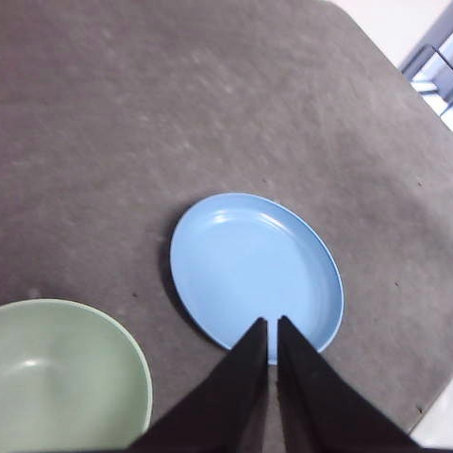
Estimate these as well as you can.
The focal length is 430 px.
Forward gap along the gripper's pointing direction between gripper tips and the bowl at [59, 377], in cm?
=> 15.4 cm ahead.
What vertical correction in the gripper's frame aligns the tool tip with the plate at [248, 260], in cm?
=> Go 12.8 cm down.
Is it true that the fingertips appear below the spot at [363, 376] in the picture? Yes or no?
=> No.
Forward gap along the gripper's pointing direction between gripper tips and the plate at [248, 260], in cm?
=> 32.4 cm ahead.
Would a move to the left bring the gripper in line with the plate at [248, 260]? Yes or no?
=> Yes
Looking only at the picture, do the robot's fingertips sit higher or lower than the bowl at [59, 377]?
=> The robot's fingertips are higher in the picture.
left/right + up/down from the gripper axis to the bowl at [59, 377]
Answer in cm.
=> The gripper should go 15.9 cm to the left and 14.5 cm down.
